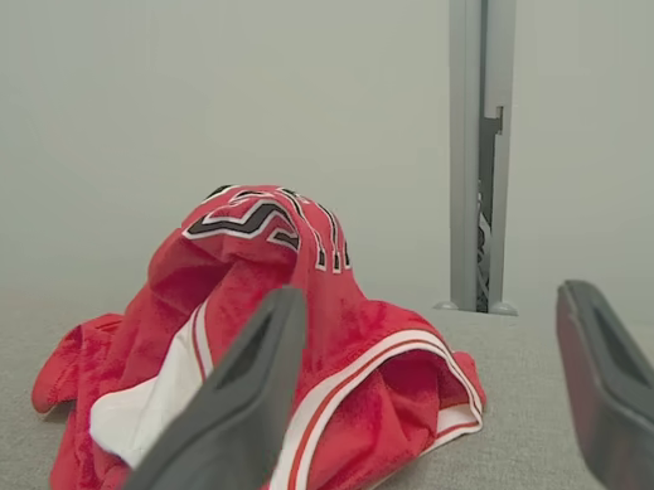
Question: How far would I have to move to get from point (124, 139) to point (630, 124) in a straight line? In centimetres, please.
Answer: approx 65.4 centimetres

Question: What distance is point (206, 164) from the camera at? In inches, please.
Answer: Approximately 33.7 inches.

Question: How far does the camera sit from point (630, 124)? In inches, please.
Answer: I'd estimate 26.1 inches.

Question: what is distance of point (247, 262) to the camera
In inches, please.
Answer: That's 11.9 inches.

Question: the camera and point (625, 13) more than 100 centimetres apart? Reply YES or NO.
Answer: NO.

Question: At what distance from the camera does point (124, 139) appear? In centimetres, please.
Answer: Roughly 88.0 centimetres from the viewpoint.

